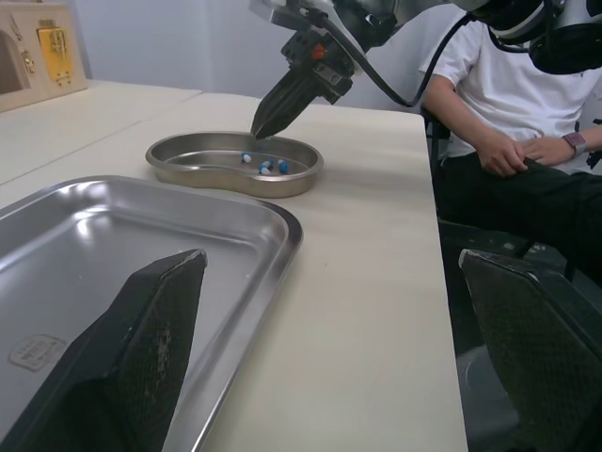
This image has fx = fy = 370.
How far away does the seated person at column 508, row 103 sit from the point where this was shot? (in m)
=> Its depth is about 0.962 meters.
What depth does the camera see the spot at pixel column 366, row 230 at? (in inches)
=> Looks like 11.5 inches.
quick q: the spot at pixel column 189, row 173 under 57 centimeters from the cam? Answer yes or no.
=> yes
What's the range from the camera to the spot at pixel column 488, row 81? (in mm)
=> It's about 958 millimeters away.
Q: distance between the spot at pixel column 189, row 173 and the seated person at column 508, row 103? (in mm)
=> 934 millimeters or so.
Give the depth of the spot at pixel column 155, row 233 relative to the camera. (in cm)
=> It's roughly 28.1 centimeters from the lens.
